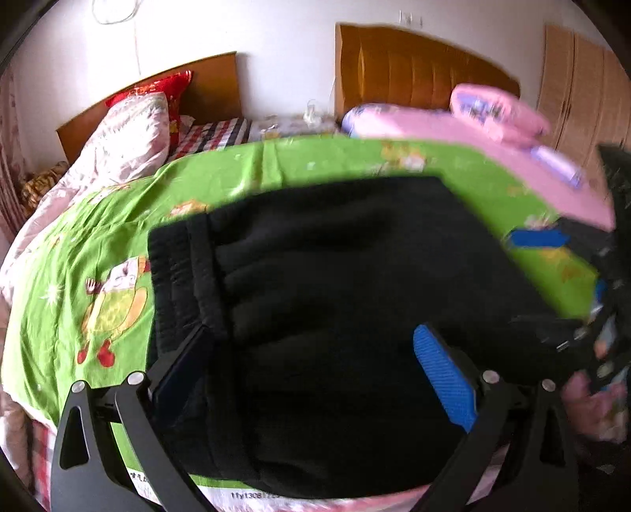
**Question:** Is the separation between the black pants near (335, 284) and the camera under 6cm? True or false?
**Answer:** False

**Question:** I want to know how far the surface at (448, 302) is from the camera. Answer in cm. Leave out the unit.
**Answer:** 13.7

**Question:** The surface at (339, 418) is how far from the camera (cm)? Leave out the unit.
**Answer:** 9.4

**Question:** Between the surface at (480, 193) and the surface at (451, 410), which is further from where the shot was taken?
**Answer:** surface at (480, 193)

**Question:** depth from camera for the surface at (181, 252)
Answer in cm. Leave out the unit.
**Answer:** 14.0

